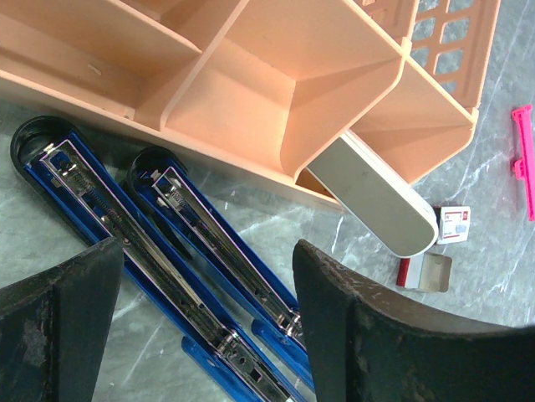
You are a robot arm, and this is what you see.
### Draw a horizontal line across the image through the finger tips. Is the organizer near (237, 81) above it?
yes

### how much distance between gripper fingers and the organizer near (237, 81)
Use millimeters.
86 mm

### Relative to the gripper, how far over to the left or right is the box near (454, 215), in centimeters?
right: 24.8 cm

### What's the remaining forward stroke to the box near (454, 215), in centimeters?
14.7 cm

